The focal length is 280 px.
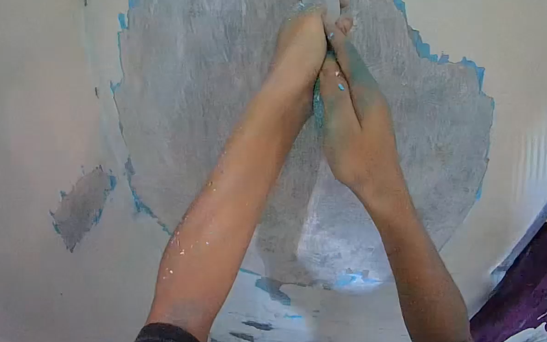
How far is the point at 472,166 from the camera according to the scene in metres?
0.359

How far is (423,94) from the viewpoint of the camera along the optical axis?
315 millimetres

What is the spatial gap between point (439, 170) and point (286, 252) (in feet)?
1.146

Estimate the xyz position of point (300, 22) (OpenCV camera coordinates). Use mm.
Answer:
(23, -126, 218)

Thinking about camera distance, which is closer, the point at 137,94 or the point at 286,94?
the point at 286,94

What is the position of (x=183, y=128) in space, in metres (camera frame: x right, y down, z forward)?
(-0.146, -0.068, 0.441)

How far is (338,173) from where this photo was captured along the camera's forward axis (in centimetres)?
21.5

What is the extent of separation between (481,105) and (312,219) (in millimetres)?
340

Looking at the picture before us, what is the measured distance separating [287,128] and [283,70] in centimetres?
5.0

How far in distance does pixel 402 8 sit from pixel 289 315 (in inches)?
33.69

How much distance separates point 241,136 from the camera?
0.761 ft

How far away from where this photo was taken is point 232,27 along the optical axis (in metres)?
0.318

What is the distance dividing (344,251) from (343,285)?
14.7 centimetres

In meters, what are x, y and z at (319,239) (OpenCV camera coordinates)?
(0.088, 0.134, 0.538)

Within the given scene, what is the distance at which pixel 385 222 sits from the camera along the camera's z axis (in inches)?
8.90

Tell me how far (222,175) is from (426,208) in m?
0.361

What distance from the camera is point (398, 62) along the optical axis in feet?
0.978

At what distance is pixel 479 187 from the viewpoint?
1.240ft

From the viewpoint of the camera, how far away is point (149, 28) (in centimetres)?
33.6

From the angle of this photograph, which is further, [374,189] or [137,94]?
[137,94]
